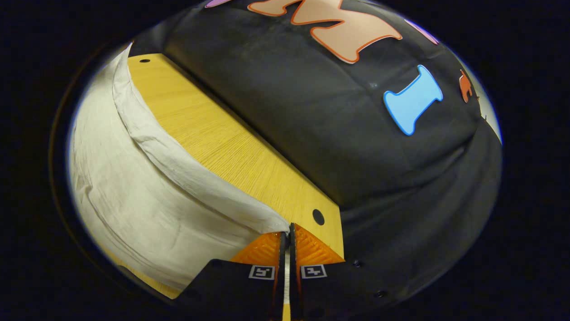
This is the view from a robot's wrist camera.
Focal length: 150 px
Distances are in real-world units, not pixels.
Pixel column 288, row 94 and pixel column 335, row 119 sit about 6 inches from each other.
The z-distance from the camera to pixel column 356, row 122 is 15 inches.
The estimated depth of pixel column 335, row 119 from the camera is 15 inches.
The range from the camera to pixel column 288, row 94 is 14 inches.
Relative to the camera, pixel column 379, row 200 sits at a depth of 22 inches.
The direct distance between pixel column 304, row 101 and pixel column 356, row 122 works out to 7 inches.
